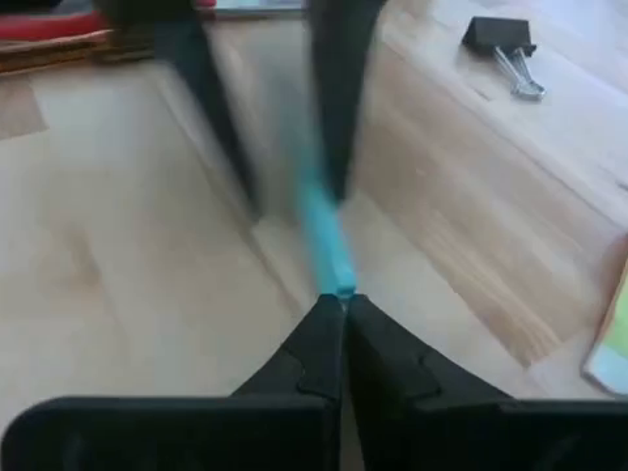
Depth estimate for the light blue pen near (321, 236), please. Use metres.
About 0.13 m.
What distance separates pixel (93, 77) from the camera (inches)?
That's 7 in.
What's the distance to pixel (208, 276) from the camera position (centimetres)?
It's 12 cm away.
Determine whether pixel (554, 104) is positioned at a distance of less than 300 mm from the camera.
Yes.
